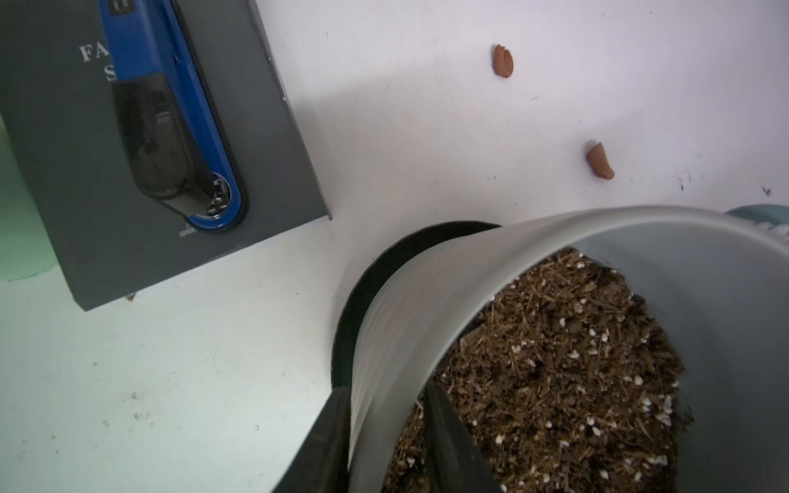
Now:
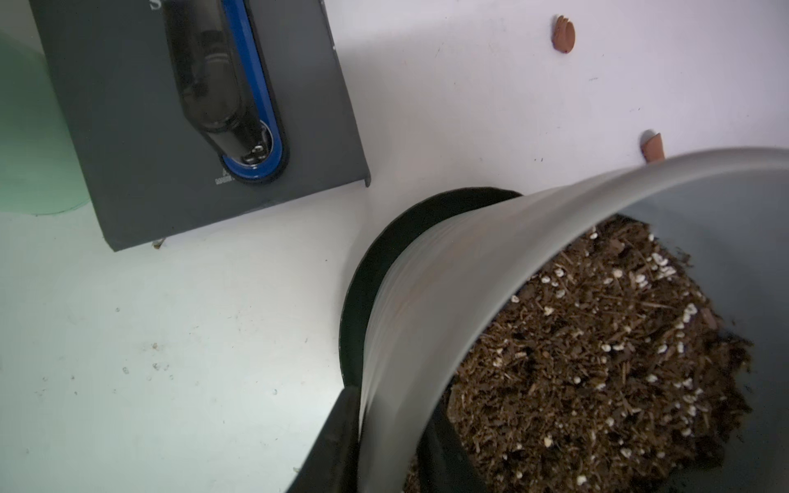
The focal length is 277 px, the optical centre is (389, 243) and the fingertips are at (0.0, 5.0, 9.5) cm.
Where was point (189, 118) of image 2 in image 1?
[142, 189]
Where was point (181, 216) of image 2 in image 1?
[148, 270]
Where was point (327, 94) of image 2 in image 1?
[281, 143]
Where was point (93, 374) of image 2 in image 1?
[74, 431]
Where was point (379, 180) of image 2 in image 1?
[342, 212]
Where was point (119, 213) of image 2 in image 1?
[88, 274]
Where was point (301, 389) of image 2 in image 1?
[282, 422]
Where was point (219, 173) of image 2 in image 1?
[182, 227]
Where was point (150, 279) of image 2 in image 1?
[124, 331]
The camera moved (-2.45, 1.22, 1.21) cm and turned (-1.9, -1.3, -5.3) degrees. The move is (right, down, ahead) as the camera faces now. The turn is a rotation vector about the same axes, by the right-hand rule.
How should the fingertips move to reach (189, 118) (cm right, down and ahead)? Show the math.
In image 1: (142, 189)
Lens distortion: small, but non-square pixels can throw off triangulation
Estimated depth ≈ 12.3 cm
Right of the camera ≈ -8.9 cm
Down from the camera ≈ -5.2 cm
From the fingertips = (right, down, depth) - fingertips = (-8.9, -5.2, 12.3) - (0.0, 5.0, 9.5) = (-8.9, -10.2, 2.8) cm
Between the fingers? no
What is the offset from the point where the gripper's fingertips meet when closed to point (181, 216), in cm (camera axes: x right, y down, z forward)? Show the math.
In image 1: (148, 270)
Lens distortion: small
With the camera's turn undone = (148, 270) rotated by (1.9, 1.3, 5.3) degrees = (158, 239)
Parallax in x = 158 - 181 = -23 px
Pixels from centre = 158 - 389 = -231 px
Depth = (focal length * move right - pixels from centre * move ahead) / parallax = (277 * (-2.45) - (-231) * 1.21) / (-23) = (-678.65 - (-279.51)) / (-23) = -399.14 / (-23) = 17.4 cm
Right of the camera = (x - centre x) * depth / focal length = (181 - 389) * 17.4 / 277 = -13.1 cm
Down from the camera = (y - centre y) * depth / focal length = (216 - 243) * 17.4 / 277 = -1.7 cm
From the fingertips = (right, down, depth) - fingertips = (-13.1, -1.7, 17.4) - (0.0, 5.0, 9.5) = (-13.1, -6.7, 7.9) cm
Between the fingers? no
